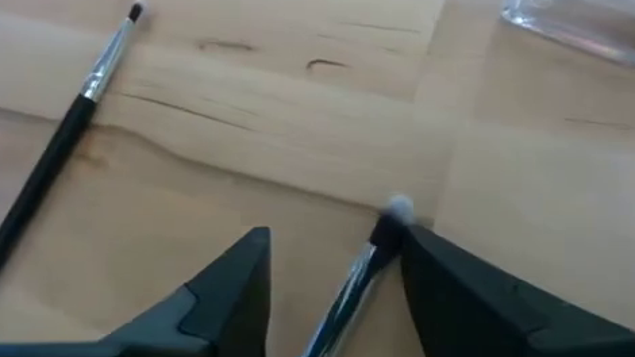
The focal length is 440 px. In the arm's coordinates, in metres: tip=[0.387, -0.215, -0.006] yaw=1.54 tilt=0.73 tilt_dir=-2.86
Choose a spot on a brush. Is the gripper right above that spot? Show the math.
Brush: at (345, 306)
Spot straight below the gripper: (348, 251)
Offset right in the image ≈ -0.002 m
Offset up in the image ≈ -0.014 m
Image right, in the arm's axes = (cos(yaw), sin(yaw)) = (cos(1.54), sin(1.54)) = (0.031, 1.000)
Image up, in the arm's axes = (-sin(yaw), cos(yaw)) = (-1.000, 0.031)
Move = offset right * image right + offset up * image up = -0.002 * (0.031, 1.000) + (-0.014) * (-1.000, 0.031) = (0.014, -0.002) m
Goal = tip + move = (0.387, -0.215) + (0.014, -0.002) = (0.401, -0.217) m
Length of the move = sqrt(0.014^2 + (-0.002)^2) = 0.014 m
Lined up (within 0.02 m)? 0.014 < 0.02, so yes
